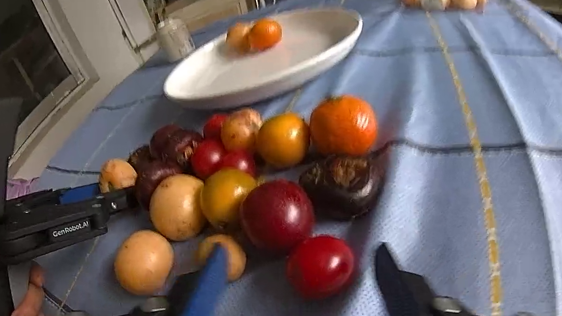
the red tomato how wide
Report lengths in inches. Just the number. 1.3
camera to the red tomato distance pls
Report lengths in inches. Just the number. 4.9
